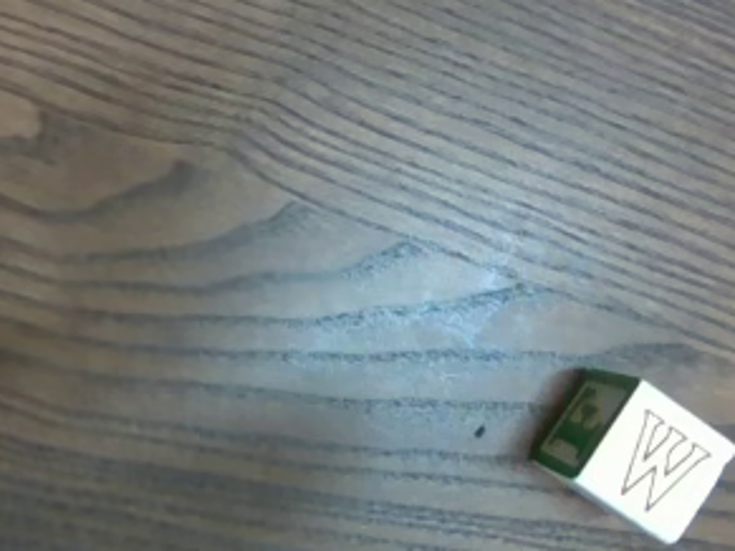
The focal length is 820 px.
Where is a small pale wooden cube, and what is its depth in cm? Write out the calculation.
Position in the image: (637, 453)
Opposite edges: (565, 407), (706, 496)
Apparent span = sqrt((706 - 565)**2 + (496 - 407)**2) = 167 px
Physical span ~ 3.9 cm
Depth = focal length * physical span / apparent span = 820 * 3.9 / 167 = 19.1 cm
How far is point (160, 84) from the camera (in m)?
0.21
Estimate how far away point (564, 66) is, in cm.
21.9
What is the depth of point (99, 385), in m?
0.21
